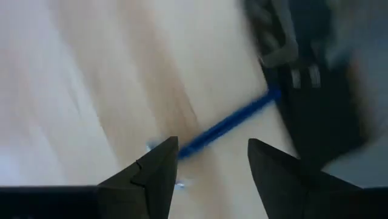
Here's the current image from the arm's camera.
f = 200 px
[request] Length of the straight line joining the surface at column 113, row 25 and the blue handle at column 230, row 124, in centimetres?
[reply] 12.3 cm
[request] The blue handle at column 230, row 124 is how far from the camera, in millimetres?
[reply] 162 mm
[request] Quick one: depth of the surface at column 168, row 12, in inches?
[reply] 6.1 in
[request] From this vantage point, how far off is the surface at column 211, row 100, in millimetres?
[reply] 161 mm
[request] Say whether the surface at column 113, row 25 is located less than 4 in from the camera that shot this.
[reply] No
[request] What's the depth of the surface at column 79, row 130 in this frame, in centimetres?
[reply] 16.0 cm
